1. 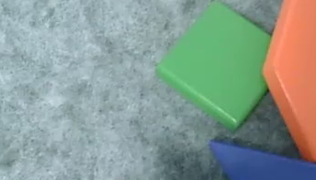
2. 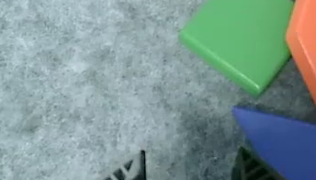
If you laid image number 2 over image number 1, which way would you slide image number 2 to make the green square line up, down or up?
down

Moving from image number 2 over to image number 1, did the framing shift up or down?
up

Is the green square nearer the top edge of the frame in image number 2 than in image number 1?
yes

